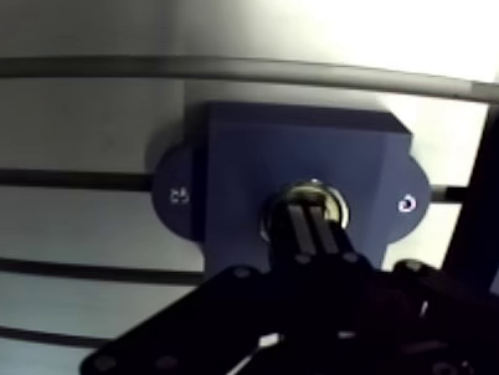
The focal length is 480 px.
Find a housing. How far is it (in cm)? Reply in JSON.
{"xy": [304, 140], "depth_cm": 16.5}
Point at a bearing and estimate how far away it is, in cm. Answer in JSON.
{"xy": [341, 207], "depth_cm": 17.6}
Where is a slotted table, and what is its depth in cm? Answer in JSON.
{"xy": [6, 116], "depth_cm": 18.6}
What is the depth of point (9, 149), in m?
0.192
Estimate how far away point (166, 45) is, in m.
0.173
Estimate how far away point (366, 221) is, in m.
0.178
